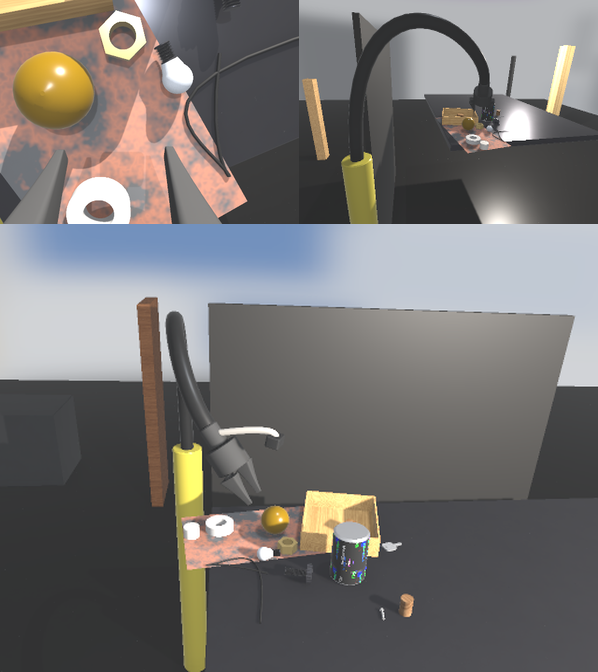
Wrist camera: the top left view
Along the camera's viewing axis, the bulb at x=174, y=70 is 22.0cm out.
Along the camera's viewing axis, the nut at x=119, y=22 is 21.9cm out.
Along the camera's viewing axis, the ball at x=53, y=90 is 17.4cm out.
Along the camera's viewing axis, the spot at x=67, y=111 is 18.3cm out.
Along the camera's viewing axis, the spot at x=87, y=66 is 23.7cm out.
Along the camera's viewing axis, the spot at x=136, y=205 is 26.2cm out.
